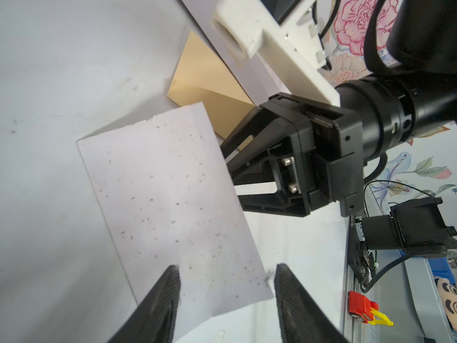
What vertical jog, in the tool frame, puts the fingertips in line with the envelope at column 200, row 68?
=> up by 8.3 cm
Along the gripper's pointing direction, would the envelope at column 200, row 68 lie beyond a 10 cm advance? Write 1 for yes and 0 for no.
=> 1
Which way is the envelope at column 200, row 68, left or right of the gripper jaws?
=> left
